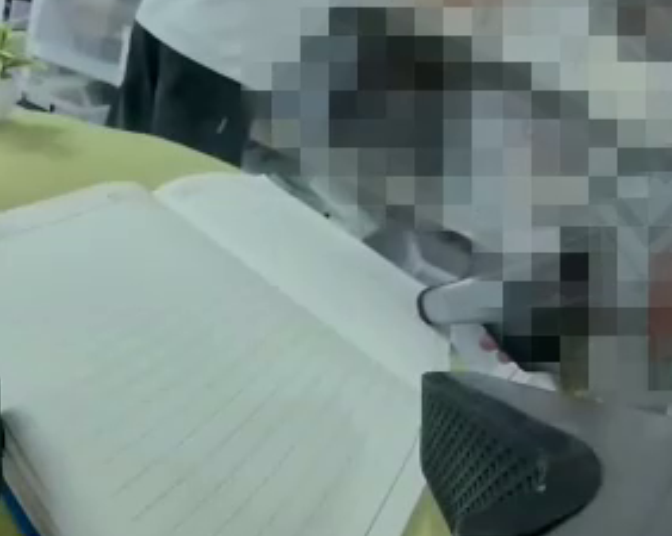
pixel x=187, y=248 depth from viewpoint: 0.19 m
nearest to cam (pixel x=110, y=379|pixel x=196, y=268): Pixel x=110, y=379
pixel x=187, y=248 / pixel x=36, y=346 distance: 0.10 m
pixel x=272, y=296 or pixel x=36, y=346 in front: Pixel x=36, y=346
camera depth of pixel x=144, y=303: 0.14 m
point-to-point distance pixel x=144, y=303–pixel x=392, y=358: 0.13 m
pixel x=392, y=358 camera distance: 0.20 m
